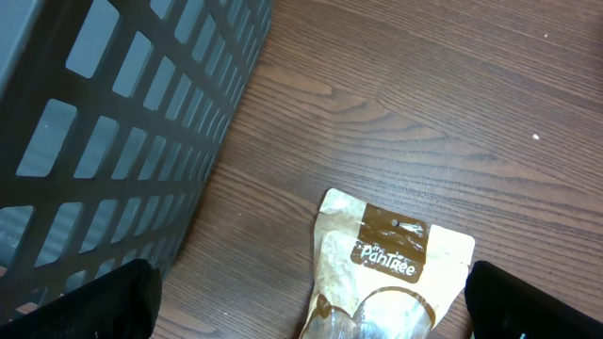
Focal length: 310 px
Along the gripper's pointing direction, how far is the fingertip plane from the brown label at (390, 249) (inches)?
6.5
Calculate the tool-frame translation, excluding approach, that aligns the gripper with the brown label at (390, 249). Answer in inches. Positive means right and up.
(3.4, -5.1)
